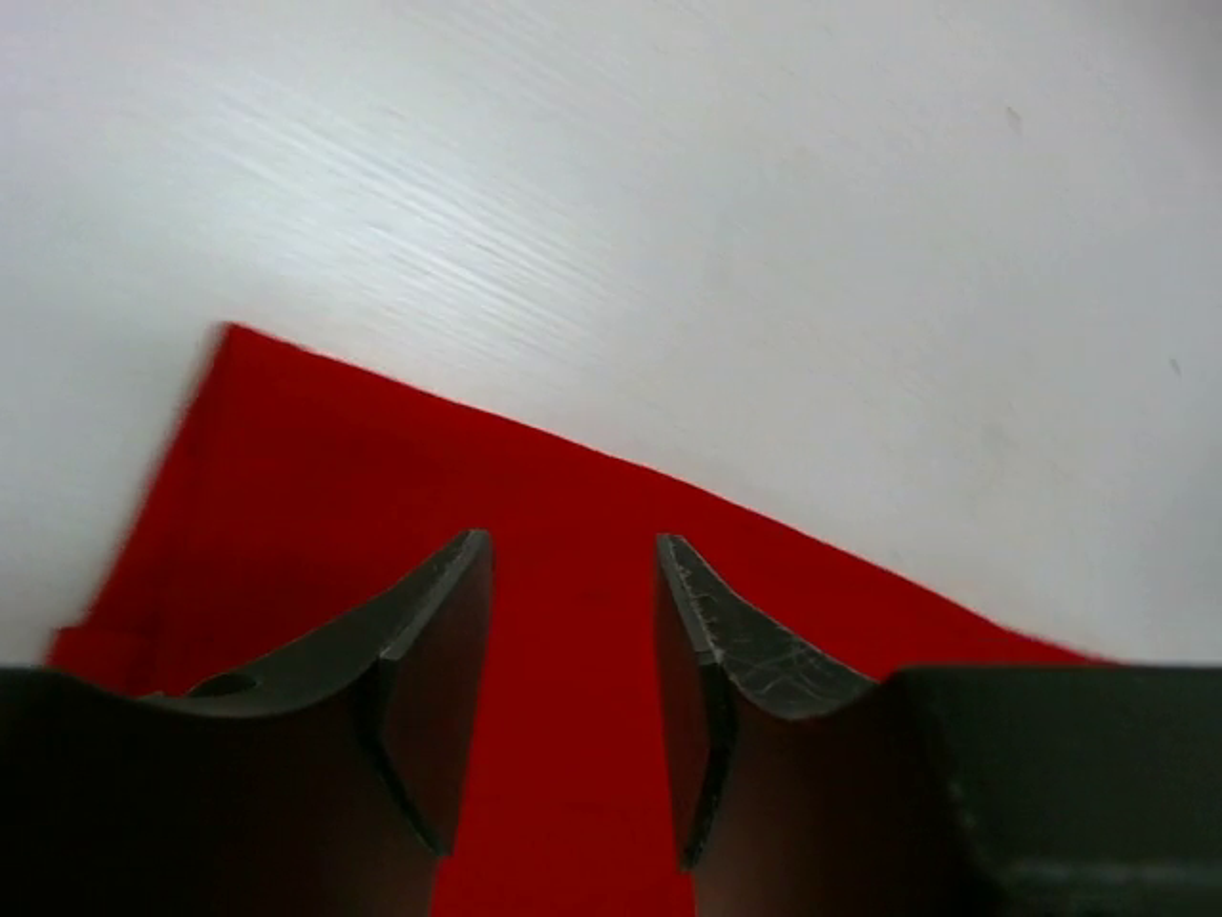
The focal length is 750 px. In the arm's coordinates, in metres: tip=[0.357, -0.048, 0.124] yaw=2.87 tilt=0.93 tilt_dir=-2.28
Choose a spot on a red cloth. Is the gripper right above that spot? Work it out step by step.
Red cloth: pixel (316, 476)
Spot straight below the gripper: (417, 493)
Offset right in the image ≈ -0.032 m
Offset up in the image ≈ 0.008 m
Image right, in the arm's axes = (cos(yaw), sin(yaw)) = (cos(2.87), sin(2.87)) = (-0.963, 0.268)
Image up, in the arm's axes = (-sin(yaw), cos(yaw)) = (-0.268, -0.963)
Move = offset right × image right + offset up × image up = -0.032 × (-0.963, 0.268) + 0.008 × (-0.268, -0.963) = (0.029, -0.016) m
Target = tip + move = (0.357, -0.048) + (0.029, -0.016) = (0.386, -0.064) m
Length of the move = √(0.029² + (-0.016)²) = 0.033 m
Lined up (within 0.02 m)? 0.033 ≥ 0.02, so no
